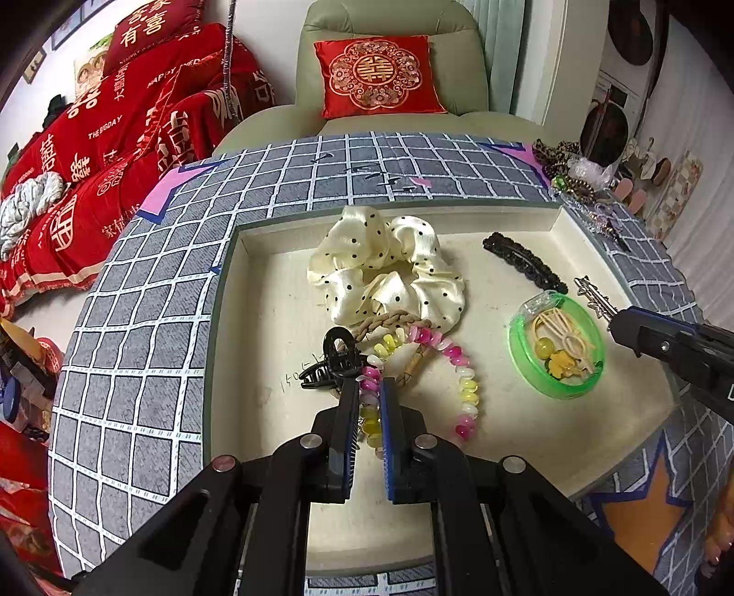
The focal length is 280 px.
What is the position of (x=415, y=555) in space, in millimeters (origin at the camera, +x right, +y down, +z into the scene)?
(22, 119, 100)

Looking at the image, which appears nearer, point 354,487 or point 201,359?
point 354,487

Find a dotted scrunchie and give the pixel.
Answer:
(390, 266)

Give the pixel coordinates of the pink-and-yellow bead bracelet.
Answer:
(464, 367)

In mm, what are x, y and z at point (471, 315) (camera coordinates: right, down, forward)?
(66, 1, 177)

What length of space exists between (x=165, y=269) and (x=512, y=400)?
0.297m

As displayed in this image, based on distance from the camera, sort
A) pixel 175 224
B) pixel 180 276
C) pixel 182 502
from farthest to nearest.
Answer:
pixel 175 224 > pixel 180 276 > pixel 182 502

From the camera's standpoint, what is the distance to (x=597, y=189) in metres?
0.281

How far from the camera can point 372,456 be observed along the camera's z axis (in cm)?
13.1

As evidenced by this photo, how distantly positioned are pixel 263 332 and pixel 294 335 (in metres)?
0.021

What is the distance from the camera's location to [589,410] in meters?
0.137

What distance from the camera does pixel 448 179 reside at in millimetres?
286

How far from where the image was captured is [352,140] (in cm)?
35.3

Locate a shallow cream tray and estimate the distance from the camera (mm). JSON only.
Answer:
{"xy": [257, 321], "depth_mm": 175}

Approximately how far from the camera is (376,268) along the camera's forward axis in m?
0.165

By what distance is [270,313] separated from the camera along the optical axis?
0.178 meters

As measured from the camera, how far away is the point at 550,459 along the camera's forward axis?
0.404 feet

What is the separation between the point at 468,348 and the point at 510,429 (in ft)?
0.184

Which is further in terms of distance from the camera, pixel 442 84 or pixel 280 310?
pixel 442 84

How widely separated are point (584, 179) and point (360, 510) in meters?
0.454
